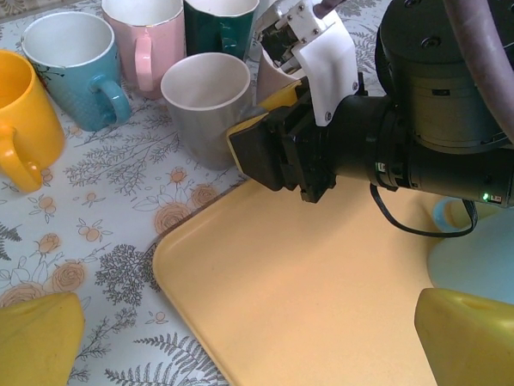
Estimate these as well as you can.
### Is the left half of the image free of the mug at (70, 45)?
No.

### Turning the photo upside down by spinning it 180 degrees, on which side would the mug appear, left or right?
Right.

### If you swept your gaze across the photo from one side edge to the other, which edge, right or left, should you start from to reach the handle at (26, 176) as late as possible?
Right.

